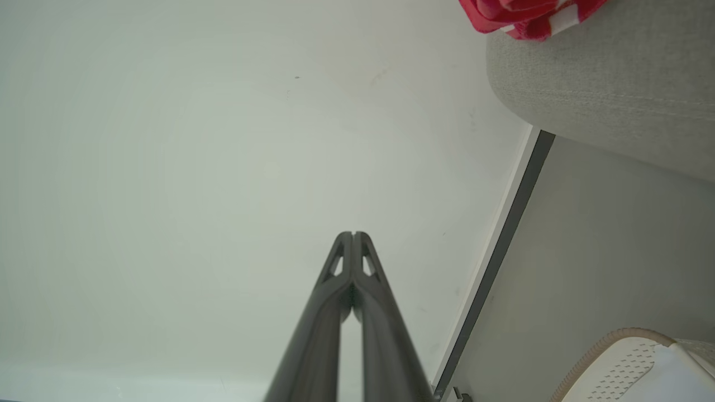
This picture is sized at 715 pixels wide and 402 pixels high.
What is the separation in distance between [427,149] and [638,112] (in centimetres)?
46.6

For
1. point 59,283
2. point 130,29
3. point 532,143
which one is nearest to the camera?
point 130,29

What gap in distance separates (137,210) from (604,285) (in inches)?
40.51

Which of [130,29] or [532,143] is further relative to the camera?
[532,143]

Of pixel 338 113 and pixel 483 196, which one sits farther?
pixel 483 196

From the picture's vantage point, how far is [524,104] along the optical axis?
0.293m

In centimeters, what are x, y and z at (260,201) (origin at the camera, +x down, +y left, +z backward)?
(-5.2, 23.7, -66.5)

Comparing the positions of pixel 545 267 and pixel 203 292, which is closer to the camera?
pixel 545 267

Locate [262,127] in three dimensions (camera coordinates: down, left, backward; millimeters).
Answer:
(-206, 204, -585)

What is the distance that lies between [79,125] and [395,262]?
0.803 metres

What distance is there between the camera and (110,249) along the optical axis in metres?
0.701

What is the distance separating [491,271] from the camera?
792 millimetres

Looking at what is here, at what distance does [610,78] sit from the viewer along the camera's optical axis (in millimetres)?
174

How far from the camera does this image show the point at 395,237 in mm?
730

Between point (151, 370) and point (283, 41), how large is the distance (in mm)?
1144

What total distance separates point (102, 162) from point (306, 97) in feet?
1.602

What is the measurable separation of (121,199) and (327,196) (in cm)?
49.5

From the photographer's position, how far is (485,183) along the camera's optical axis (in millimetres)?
668

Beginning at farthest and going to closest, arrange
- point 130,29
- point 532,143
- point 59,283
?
point 59,283, point 532,143, point 130,29

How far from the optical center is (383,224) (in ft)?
2.329

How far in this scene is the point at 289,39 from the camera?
51.1cm

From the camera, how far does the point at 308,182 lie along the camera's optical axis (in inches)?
25.53

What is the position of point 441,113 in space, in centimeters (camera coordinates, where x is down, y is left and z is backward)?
(-23.8, -18.4, -58.6)
